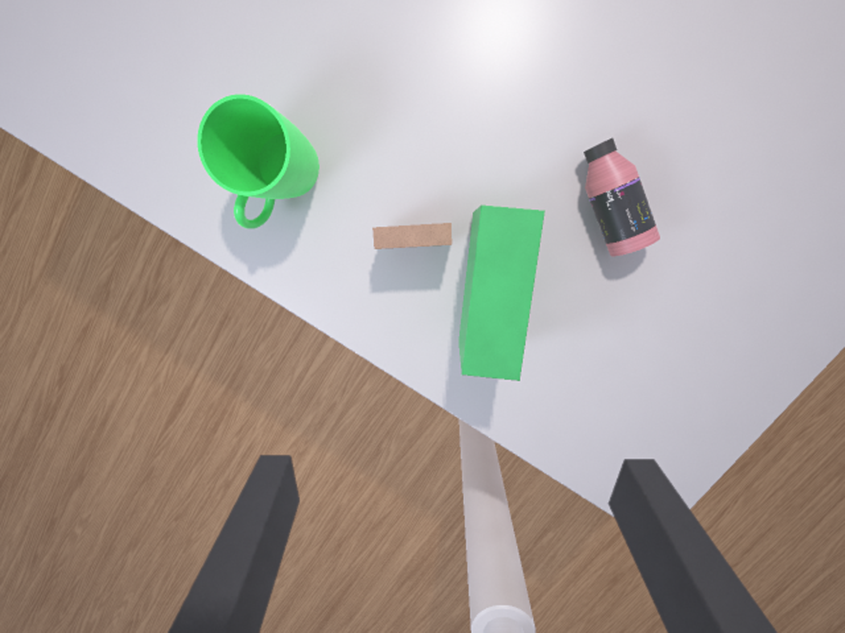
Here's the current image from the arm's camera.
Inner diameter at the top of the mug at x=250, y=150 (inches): 3
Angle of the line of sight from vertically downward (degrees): 12
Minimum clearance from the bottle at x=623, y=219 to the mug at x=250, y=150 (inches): 11
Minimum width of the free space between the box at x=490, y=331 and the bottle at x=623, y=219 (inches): 3
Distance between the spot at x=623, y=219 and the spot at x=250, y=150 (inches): 16
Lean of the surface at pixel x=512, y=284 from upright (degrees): 90
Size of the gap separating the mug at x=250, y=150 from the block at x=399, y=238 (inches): 4
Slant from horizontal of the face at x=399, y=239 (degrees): 0
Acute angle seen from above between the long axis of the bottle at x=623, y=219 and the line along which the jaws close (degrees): 64
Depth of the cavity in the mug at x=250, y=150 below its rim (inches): 4
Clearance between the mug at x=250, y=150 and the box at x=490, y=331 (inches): 7
